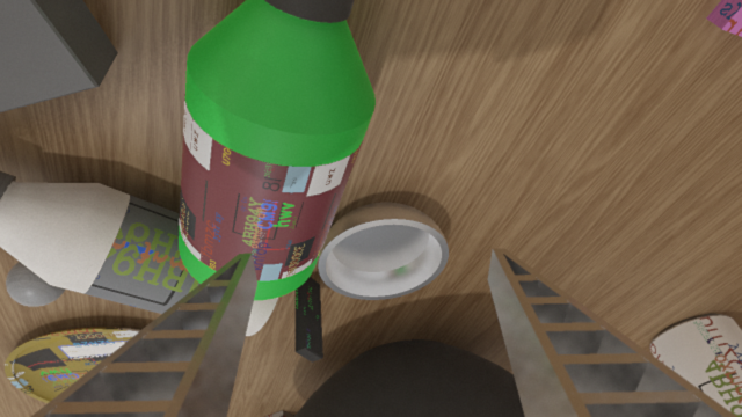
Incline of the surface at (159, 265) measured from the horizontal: 47 degrees
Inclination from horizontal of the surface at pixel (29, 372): 25 degrees
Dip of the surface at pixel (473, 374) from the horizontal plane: 59 degrees
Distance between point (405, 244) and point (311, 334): 7.7cm
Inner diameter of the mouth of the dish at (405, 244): 6.8cm
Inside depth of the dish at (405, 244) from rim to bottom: 1.6cm
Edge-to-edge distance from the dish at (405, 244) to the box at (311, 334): 1.8cm
